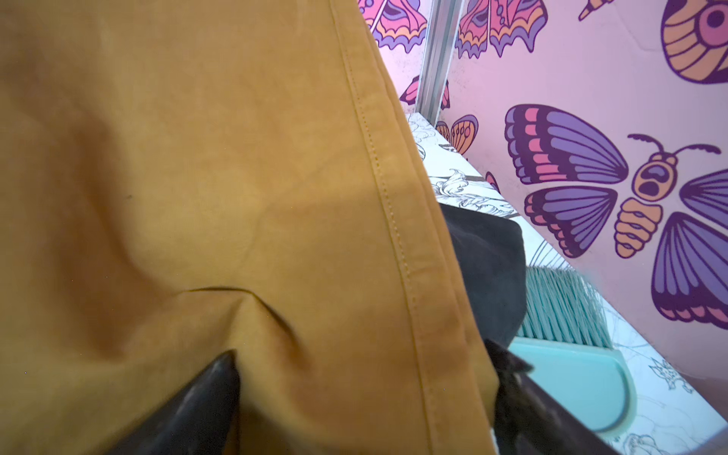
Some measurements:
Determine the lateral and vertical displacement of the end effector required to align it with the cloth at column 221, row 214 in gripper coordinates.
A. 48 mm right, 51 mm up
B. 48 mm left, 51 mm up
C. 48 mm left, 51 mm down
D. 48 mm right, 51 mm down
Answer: B
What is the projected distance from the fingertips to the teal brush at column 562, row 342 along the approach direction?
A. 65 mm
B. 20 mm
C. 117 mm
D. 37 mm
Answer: A
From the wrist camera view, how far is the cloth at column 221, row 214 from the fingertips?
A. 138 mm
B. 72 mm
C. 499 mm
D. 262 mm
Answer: B
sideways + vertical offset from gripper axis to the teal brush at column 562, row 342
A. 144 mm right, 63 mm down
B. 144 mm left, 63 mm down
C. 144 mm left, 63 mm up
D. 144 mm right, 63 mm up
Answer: A
